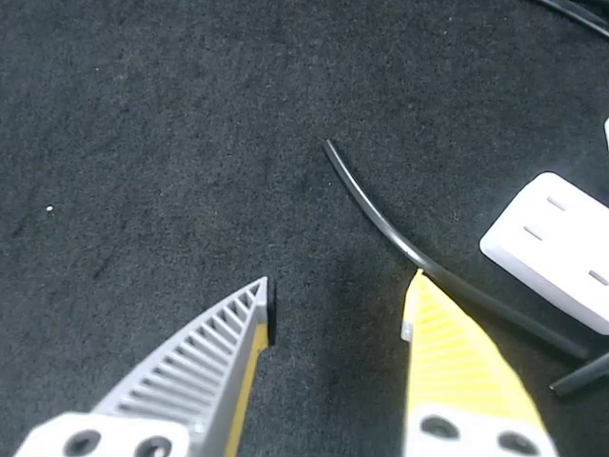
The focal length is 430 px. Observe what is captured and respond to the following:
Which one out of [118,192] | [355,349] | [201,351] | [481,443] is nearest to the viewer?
[481,443]

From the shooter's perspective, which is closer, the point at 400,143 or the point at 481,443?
the point at 481,443

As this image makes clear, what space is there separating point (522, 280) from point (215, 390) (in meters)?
0.110

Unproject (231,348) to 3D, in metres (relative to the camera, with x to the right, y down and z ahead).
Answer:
(-0.014, 0.028, 0.098)

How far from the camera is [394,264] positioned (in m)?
0.155

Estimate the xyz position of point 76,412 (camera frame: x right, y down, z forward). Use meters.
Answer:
(-0.079, 0.068, 0.158)

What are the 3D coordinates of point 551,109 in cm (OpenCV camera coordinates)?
(9.4, -4.2, 16.0)

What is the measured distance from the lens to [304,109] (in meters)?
0.171

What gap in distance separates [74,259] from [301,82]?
113mm

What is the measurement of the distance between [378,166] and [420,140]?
0.72 inches

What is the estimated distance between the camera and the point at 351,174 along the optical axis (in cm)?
16.3

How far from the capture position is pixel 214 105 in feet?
0.577

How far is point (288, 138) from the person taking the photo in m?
0.169

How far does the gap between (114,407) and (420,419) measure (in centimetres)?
5.6

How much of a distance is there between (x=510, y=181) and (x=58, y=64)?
0.191m

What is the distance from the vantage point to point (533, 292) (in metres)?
0.147

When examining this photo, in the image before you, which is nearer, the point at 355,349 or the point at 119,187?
the point at 355,349

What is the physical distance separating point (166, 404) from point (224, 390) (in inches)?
0.44

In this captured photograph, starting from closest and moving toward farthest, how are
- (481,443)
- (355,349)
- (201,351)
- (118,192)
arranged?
(481,443)
(201,351)
(355,349)
(118,192)

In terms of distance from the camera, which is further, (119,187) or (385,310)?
(119,187)

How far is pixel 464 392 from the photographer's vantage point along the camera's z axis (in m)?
0.086

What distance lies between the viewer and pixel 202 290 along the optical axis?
16.1 centimetres

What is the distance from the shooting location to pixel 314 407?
14.8 centimetres
